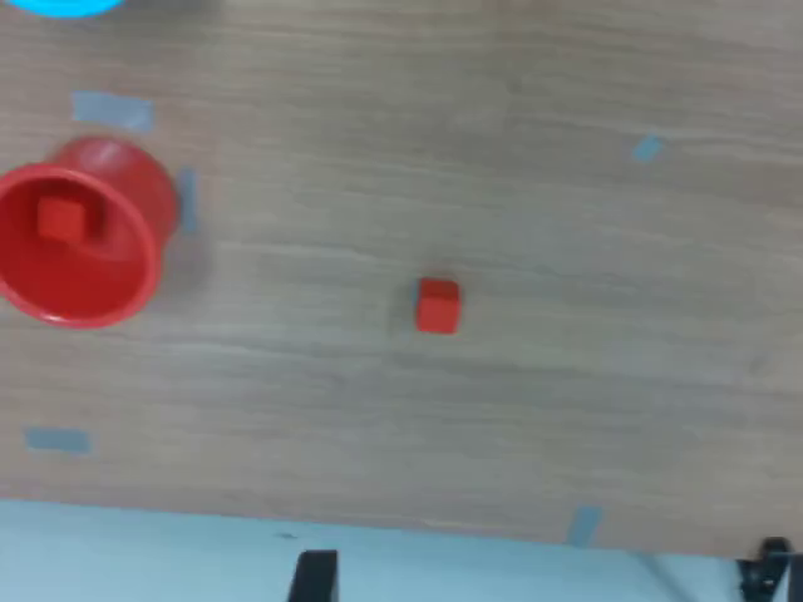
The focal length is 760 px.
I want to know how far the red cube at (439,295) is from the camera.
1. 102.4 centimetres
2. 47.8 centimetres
2. 47.8 centimetres
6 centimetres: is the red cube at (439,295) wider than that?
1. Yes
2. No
2. No
